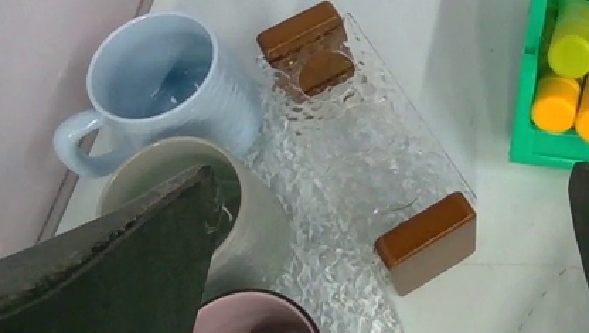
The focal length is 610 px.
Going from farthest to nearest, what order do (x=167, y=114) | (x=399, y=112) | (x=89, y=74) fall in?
(x=399, y=112), (x=89, y=74), (x=167, y=114)

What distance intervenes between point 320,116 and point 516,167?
6.03 inches

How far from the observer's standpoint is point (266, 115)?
1.601 feet

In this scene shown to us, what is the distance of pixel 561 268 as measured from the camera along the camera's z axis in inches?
15.24

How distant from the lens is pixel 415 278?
1.257 feet

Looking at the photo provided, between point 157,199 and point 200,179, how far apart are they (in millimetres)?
20

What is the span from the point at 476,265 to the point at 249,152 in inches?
7.45

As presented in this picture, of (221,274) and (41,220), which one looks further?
(41,220)

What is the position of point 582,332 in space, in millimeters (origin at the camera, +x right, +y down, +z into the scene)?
(180, 105, 369)

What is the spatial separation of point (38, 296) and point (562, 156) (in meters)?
0.365

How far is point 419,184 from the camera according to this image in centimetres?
43.3

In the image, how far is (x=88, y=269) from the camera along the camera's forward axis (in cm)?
9.6

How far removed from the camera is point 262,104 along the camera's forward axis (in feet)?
1.615

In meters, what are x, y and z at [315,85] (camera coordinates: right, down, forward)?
(0.016, -0.059, 0.444)

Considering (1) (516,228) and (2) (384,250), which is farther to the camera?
(1) (516,228)

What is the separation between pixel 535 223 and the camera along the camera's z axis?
403 millimetres

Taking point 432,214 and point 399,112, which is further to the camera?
point 399,112

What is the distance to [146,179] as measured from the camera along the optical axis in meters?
0.409

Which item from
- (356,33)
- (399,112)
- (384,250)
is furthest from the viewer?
(356,33)

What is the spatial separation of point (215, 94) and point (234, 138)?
0.048 metres

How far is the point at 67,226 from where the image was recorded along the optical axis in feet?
1.618

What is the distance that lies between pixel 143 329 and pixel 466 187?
0.343 metres

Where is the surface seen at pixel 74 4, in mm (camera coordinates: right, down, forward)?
(-185, -139, 545)
